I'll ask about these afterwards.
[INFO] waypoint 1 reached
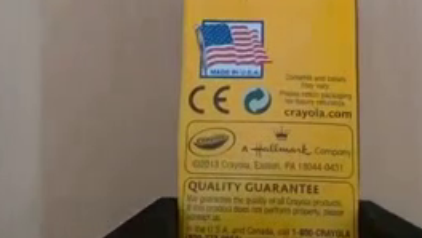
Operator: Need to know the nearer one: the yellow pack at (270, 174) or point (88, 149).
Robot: The yellow pack at (270, 174).
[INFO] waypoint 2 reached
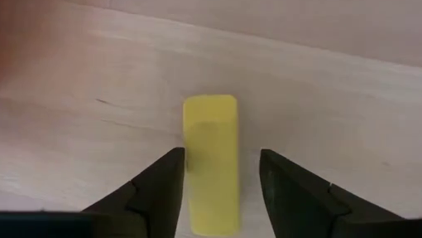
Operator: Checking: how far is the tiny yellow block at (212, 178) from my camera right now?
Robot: 109 millimeters.
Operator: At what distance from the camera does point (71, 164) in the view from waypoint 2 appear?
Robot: 122 millimeters.
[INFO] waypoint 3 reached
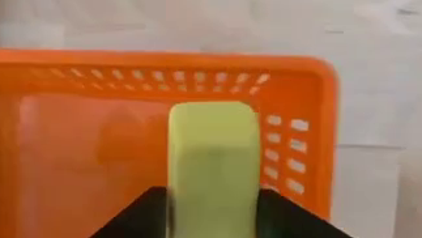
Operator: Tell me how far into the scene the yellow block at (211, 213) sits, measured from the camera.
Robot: 103 millimeters.
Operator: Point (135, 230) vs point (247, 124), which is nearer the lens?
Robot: Point (135, 230).
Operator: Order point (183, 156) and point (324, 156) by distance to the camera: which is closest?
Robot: Point (183, 156).
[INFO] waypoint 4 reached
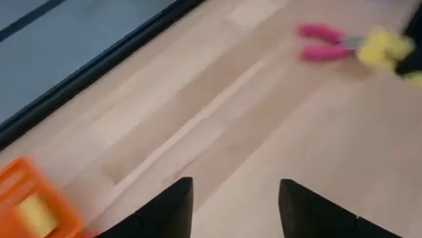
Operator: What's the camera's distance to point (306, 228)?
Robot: 80 millimeters.
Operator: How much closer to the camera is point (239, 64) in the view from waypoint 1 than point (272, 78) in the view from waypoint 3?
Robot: 39 millimeters.
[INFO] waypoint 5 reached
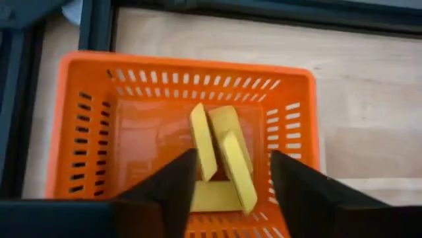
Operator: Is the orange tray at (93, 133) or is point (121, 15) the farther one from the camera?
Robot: Point (121, 15).
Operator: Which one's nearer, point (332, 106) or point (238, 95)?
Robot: Point (238, 95).
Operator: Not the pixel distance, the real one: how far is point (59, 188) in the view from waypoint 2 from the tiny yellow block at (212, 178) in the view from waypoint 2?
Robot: 76 millimeters.
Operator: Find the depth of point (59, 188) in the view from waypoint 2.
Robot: 125 millimeters.
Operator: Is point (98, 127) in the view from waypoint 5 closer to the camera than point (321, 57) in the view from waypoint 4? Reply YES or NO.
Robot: YES.
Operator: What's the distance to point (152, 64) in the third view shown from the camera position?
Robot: 127 millimeters.
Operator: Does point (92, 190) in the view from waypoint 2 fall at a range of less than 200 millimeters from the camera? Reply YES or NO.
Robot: YES.
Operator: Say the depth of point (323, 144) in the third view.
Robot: 130 millimeters.
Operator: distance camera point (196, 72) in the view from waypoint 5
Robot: 135 millimeters.
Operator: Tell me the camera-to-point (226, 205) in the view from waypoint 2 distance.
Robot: 111 millimeters.
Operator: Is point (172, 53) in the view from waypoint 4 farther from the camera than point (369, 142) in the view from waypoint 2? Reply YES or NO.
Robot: YES.
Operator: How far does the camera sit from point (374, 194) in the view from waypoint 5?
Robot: 197 millimeters.
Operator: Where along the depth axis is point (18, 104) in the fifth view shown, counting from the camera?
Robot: 150 millimeters.
